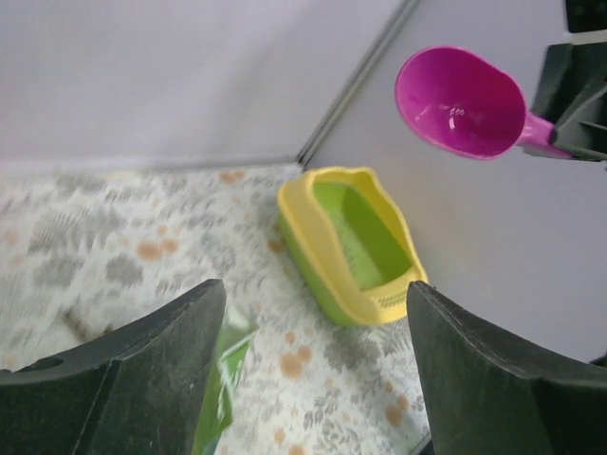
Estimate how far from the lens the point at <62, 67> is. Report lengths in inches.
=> 23.8 inches
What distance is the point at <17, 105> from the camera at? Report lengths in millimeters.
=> 612 millimeters
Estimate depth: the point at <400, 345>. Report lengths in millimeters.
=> 872 millimeters
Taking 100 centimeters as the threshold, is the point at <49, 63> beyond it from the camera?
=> no
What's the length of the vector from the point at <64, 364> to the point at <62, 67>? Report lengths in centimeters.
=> 66.4 centimeters
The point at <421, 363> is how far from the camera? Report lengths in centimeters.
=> 12.6 centimeters
